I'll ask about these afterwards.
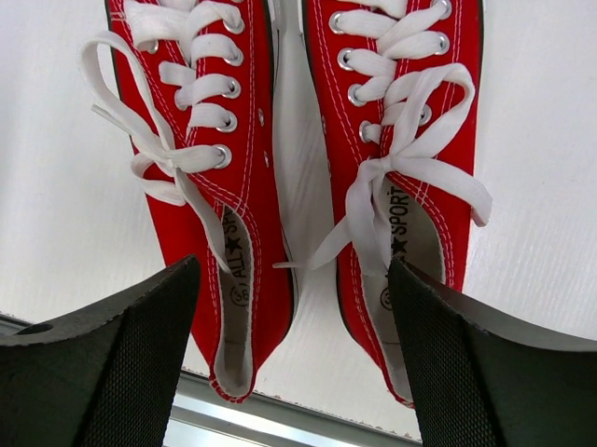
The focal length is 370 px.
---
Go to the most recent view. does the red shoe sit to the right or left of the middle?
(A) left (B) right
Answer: B
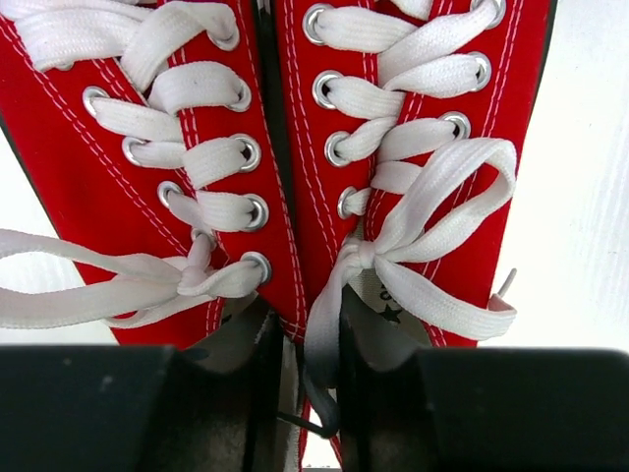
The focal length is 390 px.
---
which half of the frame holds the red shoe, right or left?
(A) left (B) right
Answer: A
